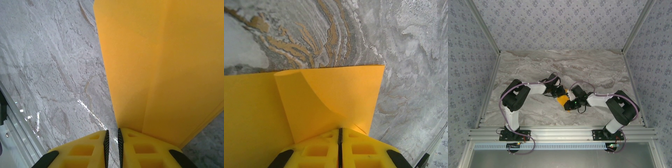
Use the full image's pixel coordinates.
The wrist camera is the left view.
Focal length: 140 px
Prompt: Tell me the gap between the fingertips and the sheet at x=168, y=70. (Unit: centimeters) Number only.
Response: 6

